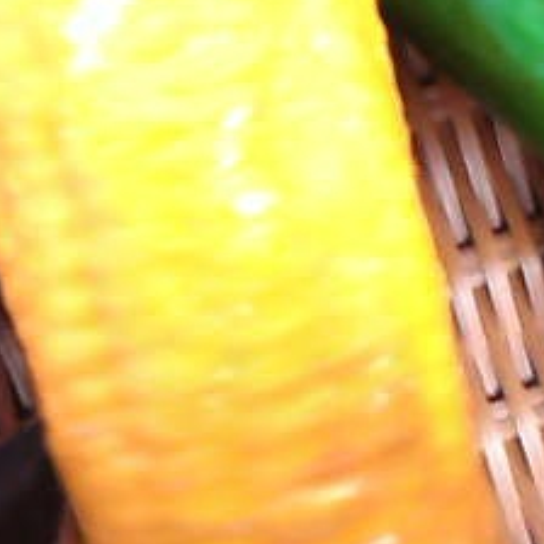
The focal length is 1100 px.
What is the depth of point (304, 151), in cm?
10.8
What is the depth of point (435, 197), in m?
0.159
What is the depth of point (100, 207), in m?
0.105
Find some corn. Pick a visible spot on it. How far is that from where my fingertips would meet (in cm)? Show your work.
Where the fingertips would meet: pixel (357, 446), depth ≈ 12.3 cm
Corn: pixel (166, 57), depth ≈ 10.5 cm
Forward = object depth − fingertip depth = 10.5 − 12.3 = -1.8 cm
Right of the fingertips ≈ -1.8 cm
Down from the fingertips ≈ -4.1 cm
Total distance = √(forward² + right² + down²) = √((-1.8)² + (-1.8)² + (-4.1)²) = 4.8 cm
